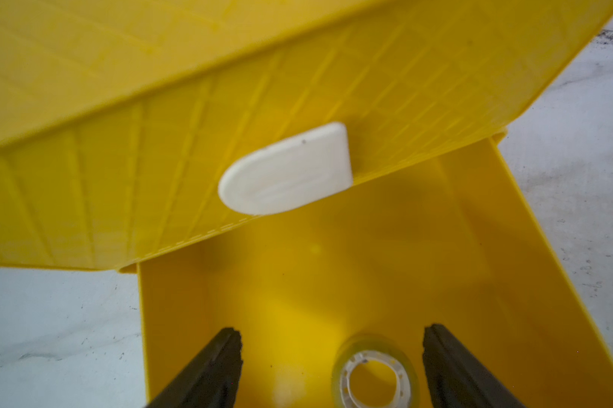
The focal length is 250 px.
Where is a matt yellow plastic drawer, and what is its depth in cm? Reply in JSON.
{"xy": [330, 271], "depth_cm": 16.7}
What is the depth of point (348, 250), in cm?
16.9
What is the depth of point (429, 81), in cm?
6.6
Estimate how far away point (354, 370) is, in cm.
14.2
